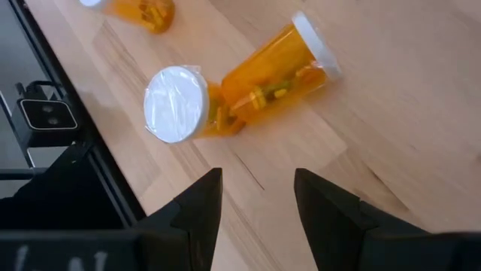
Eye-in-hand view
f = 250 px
In this wrist-cam shot, should you move up or down to point straight at the upright cap?
A) down
B) up
Answer: B)
left or right of the gripper, the upright cap?
A) left
B) right
Answer: A)
How much more must the gripper move forward for its fingers to be level with the upright cap?
A) 60 mm
B) 39 mm
Answer: B)
